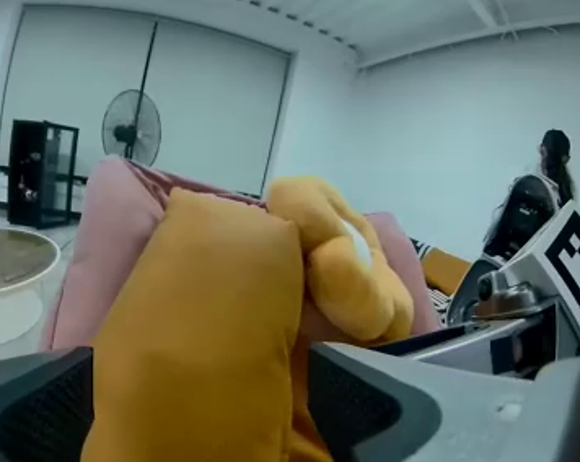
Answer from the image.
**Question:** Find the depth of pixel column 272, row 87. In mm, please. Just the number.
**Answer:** 3096

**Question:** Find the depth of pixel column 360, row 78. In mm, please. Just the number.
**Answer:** 3441

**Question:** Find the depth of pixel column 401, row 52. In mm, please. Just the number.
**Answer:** 2693

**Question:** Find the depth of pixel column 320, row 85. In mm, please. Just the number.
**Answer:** 3206

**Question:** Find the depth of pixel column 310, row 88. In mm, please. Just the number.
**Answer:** 3157

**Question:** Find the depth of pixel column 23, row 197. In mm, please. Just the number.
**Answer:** 1514

